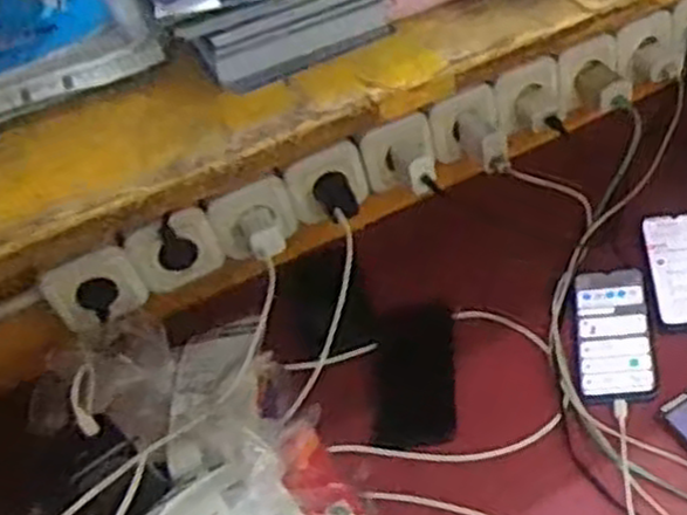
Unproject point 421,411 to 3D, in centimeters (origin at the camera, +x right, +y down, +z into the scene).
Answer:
(7.6, 14.9, 86.4)

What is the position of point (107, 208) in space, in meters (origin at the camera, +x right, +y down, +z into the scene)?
(-0.113, -0.023, 0.481)

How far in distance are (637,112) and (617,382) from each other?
0.333 m

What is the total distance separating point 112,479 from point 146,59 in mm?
358

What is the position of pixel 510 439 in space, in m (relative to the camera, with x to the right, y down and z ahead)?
(0.154, 0.169, 0.815)

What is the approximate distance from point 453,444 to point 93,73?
1.534 feet

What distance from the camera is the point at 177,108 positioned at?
528 mm

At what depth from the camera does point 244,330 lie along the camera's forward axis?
0.881 metres

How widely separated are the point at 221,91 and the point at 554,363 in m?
0.467

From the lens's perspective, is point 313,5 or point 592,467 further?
point 592,467

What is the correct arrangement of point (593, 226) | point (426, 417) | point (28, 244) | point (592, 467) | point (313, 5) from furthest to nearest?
point (593, 226)
point (426, 417)
point (592, 467)
point (313, 5)
point (28, 244)

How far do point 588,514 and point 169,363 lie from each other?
413mm

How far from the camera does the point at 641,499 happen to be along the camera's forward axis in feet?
2.358

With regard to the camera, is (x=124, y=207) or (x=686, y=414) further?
(x=686, y=414)

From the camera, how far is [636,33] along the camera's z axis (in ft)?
3.360

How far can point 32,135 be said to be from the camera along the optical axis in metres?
0.526

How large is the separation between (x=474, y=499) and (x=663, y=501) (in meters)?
0.167

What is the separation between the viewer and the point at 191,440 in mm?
802

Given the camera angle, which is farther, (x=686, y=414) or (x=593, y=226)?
(x=593, y=226)

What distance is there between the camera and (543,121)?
0.986 meters

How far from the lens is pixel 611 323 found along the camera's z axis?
2.868 ft

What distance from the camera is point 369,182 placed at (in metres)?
0.978

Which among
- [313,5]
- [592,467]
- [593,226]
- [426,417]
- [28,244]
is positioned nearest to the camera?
[28,244]
